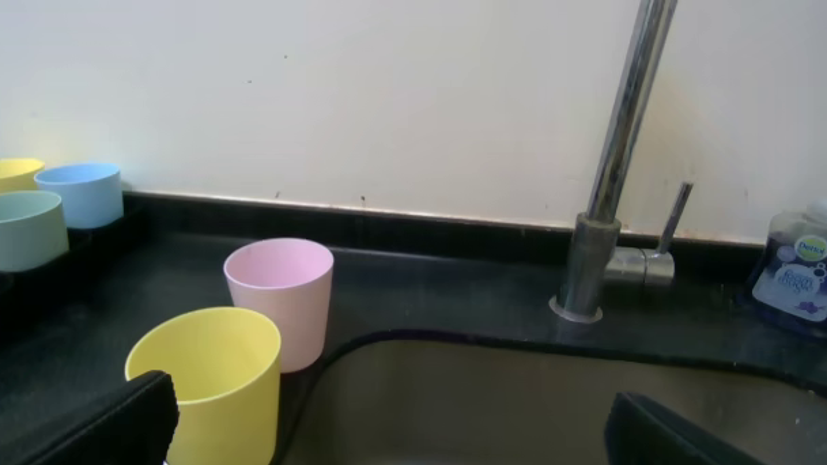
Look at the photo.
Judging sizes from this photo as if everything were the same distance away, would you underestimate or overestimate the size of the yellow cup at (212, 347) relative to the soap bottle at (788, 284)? overestimate
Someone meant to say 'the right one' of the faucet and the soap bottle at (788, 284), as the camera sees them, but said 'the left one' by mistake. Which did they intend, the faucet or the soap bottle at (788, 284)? the soap bottle
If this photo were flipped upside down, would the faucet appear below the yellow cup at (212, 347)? yes
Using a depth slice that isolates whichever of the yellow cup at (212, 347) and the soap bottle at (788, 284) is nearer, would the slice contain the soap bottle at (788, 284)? no
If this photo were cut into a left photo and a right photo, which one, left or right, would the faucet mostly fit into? right
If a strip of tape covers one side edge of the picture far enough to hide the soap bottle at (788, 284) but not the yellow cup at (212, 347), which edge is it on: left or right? right
